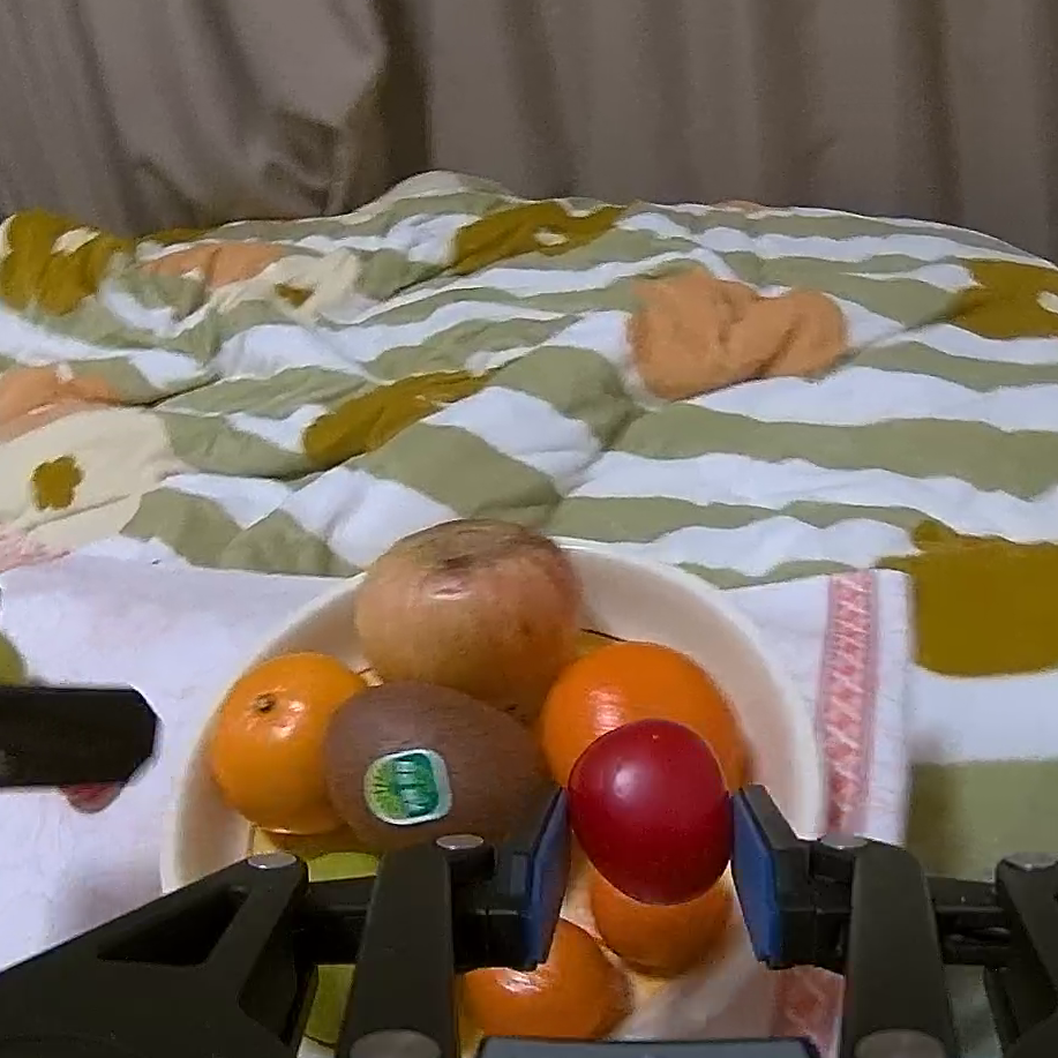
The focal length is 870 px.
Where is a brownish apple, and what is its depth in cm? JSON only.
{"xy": [466, 613], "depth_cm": 25.0}
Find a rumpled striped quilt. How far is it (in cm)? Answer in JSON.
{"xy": [633, 445], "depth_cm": 75.0}
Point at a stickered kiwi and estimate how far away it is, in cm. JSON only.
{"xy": [432, 763], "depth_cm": 21.4}
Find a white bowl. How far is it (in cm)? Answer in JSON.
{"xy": [777, 710], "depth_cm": 25.4}
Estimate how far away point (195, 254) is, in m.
1.014
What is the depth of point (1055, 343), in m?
0.786
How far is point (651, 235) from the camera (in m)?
1.013
